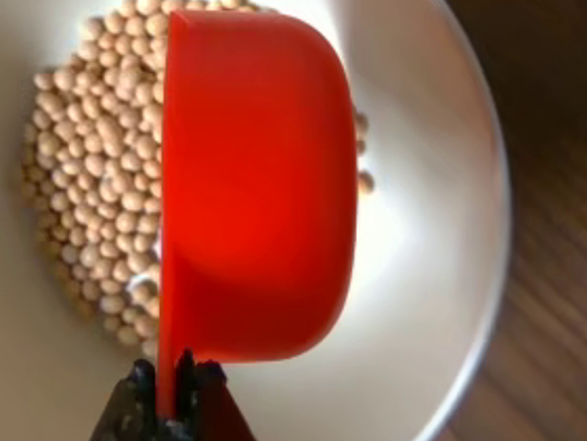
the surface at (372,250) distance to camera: 21.0 cm
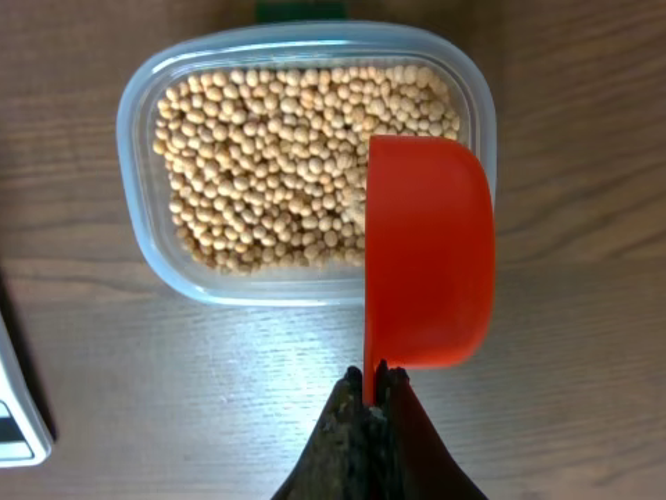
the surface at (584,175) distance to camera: 25.3 cm
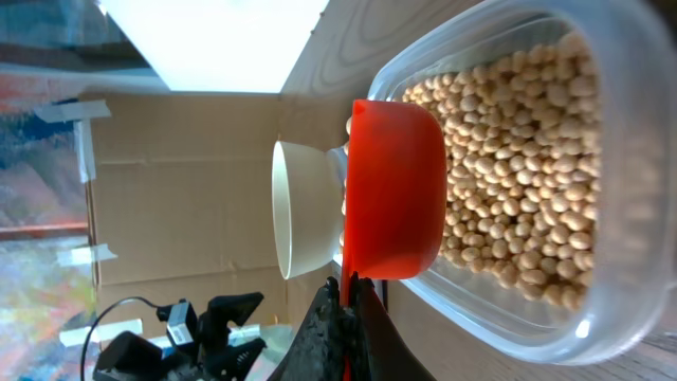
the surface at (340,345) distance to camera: 7.1 cm
